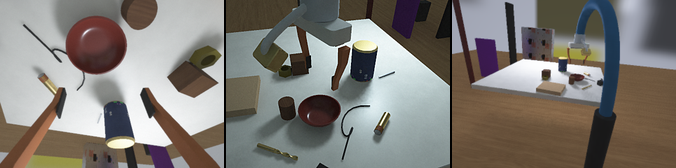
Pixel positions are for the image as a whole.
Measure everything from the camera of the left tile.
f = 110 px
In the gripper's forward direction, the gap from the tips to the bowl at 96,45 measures four inches.
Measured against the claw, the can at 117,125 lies right.
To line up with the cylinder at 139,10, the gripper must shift right.
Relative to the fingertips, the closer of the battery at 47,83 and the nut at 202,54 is the battery.
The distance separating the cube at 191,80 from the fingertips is eight inches.
